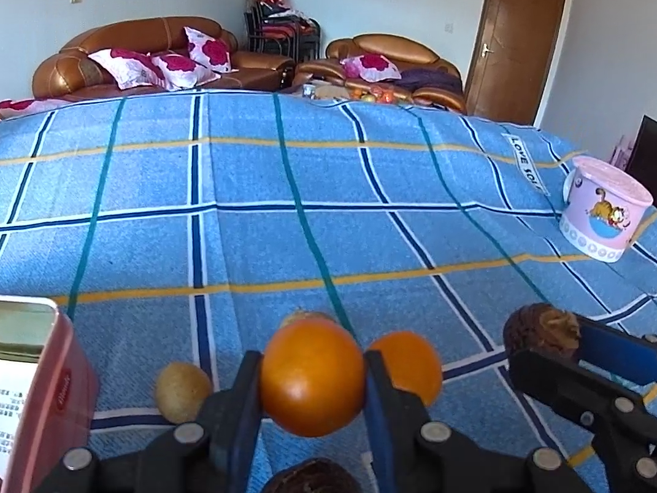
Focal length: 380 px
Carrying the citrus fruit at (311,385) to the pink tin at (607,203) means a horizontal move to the right in the frame.
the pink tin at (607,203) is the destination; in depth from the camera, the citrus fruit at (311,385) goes farther
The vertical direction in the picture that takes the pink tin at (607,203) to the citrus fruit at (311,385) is down.
